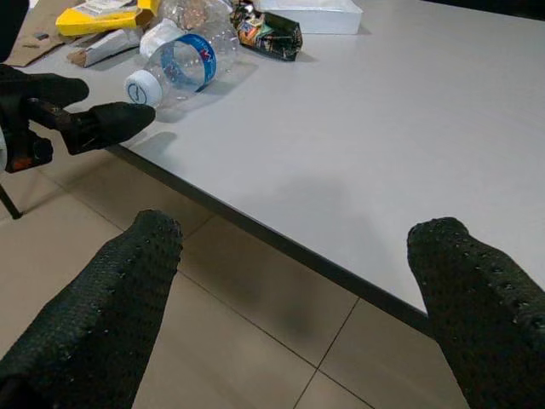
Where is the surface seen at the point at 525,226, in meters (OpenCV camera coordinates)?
(0.166, 0.019, 0.221)

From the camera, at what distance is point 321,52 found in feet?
1.45

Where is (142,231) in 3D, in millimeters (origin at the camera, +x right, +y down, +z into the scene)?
(-30, 8, 81)

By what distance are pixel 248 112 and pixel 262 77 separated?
79 millimetres

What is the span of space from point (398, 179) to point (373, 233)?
0.06m

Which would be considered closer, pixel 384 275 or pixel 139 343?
pixel 139 343

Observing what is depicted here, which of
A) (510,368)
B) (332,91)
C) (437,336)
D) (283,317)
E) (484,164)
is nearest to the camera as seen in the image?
(510,368)

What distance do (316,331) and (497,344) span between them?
874mm

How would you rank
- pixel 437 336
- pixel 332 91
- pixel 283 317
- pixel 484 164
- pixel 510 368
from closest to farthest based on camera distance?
pixel 510 368
pixel 437 336
pixel 484 164
pixel 332 91
pixel 283 317

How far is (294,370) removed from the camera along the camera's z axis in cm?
80.9

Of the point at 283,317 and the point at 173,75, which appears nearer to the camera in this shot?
the point at 173,75

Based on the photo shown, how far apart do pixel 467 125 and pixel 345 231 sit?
186 millimetres

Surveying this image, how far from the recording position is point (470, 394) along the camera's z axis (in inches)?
2.82

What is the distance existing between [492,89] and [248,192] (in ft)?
1.01

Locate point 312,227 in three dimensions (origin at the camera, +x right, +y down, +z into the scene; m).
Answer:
(0.027, 0.019, 0.220)

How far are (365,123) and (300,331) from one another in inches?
27.37

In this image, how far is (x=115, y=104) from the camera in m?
0.25

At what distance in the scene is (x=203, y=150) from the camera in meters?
0.28

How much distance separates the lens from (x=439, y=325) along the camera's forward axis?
0.275 feet

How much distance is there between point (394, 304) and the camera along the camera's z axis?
18.7cm

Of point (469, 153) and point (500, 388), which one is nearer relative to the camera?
point (500, 388)

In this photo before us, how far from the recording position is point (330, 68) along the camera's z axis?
1.328 feet

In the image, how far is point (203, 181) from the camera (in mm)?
252
